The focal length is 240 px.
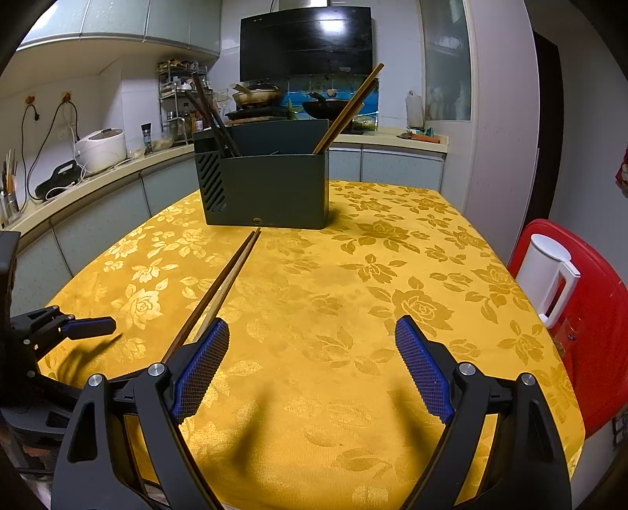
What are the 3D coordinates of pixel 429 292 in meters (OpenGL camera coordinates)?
(0.124, -0.037, -0.233)

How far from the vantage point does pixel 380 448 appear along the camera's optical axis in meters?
0.108

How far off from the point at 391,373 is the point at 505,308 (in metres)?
0.165

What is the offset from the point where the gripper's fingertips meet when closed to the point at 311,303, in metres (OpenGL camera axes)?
(-0.002, -0.007, -0.097)

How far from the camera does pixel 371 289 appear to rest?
9.54 inches

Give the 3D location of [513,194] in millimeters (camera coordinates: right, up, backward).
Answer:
(768, 240, -658)

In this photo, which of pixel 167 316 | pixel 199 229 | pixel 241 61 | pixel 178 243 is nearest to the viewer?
pixel 167 316

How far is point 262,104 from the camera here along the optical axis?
1.128m

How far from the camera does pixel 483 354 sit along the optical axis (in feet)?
0.521

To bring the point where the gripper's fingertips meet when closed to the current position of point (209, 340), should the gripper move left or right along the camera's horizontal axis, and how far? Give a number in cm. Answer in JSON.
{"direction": "left", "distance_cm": 4.5}

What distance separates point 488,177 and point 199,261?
909 mm

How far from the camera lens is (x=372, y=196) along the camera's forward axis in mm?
502

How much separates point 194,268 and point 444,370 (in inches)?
11.37

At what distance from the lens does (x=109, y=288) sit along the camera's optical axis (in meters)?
0.237

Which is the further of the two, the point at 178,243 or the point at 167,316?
the point at 178,243

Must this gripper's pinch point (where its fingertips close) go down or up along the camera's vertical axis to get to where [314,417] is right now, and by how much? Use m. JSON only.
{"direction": "down", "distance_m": 0.066}

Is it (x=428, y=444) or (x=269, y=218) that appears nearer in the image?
(x=428, y=444)

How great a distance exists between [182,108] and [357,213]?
143.6cm

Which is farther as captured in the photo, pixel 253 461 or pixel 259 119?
pixel 259 119

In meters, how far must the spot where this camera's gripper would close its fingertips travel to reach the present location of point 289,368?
0.060

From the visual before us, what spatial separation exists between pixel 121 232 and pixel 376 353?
0.913 m

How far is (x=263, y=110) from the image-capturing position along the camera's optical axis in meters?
1.073

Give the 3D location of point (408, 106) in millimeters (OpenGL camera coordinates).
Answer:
(596, 940, -1198)

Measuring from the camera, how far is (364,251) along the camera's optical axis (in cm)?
30.8

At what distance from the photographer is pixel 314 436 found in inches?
4.71

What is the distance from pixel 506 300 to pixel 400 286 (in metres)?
0.137

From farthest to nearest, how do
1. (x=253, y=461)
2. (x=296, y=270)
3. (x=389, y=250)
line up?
1. (x=389, y=250)
2. (x=296, y=270)
3. (x=253, y=461)
